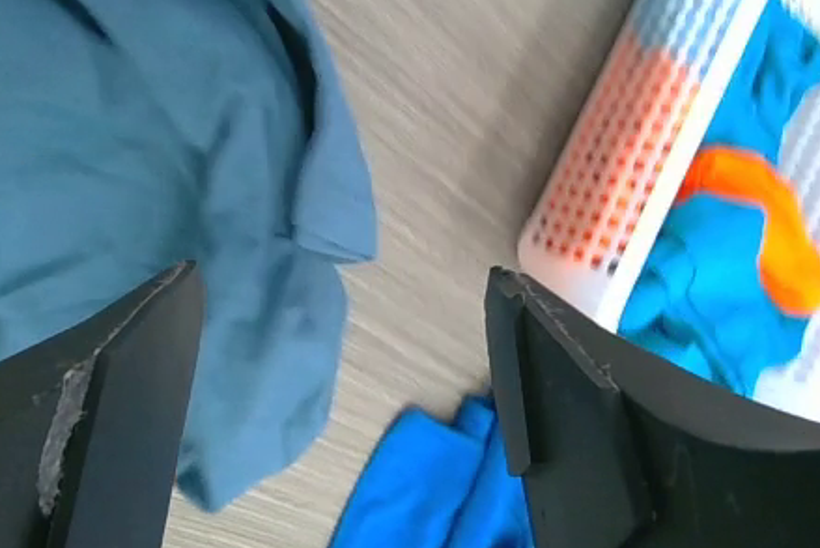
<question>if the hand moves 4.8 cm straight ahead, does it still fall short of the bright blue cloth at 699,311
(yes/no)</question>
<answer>Yes</answer>
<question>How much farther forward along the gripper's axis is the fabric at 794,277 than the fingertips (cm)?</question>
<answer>Estimated 13.9 cm.</answer>
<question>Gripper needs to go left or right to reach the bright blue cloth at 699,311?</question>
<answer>I'd say right.</answer>
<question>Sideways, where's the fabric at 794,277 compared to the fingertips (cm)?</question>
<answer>That's 24.1 cm to the right.</answer>
